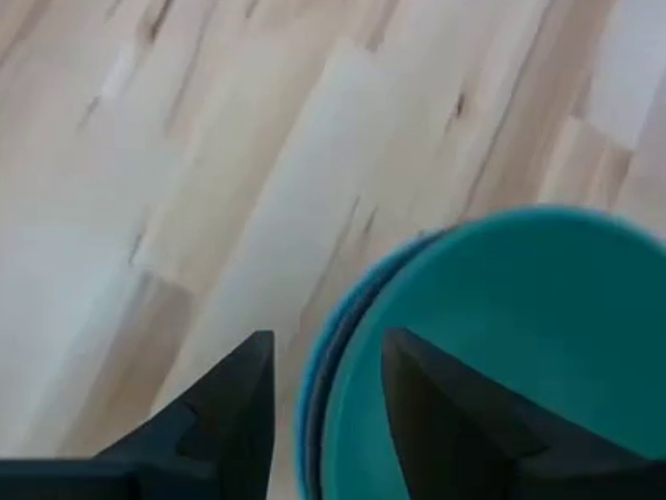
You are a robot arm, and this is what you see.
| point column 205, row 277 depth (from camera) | 24 cm |
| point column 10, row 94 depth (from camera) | 23 cm |
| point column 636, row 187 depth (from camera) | 31 cm |
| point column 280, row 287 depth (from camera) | 25 cm |
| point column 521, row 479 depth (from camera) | 6 cm |
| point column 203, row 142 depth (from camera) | 25 cm |
